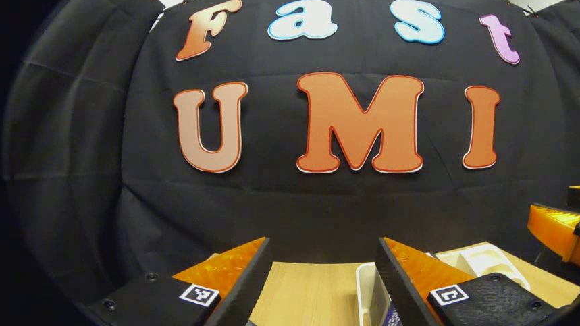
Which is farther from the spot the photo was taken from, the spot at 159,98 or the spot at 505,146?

the spot at 159,98

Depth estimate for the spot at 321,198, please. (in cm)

around 66.5 centimetres

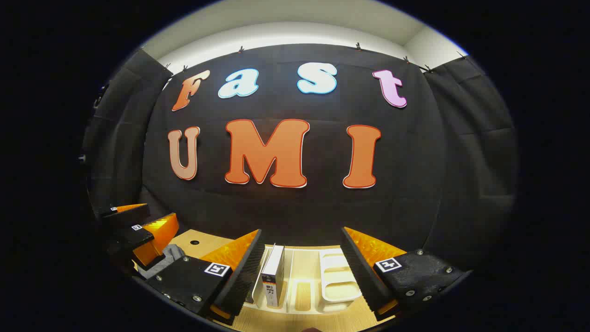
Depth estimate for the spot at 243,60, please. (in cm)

around 59.1 centimetres

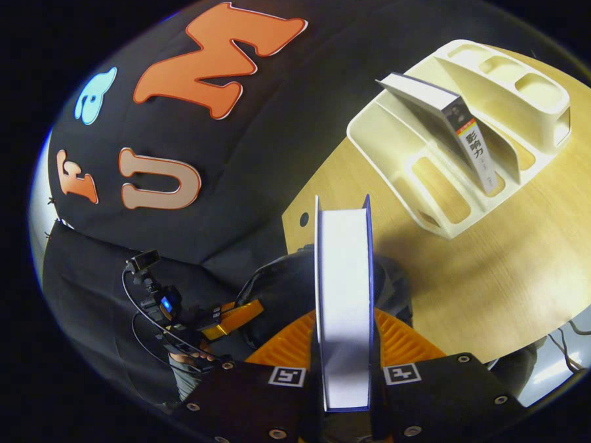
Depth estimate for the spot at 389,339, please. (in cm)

around 8.8 centimetres

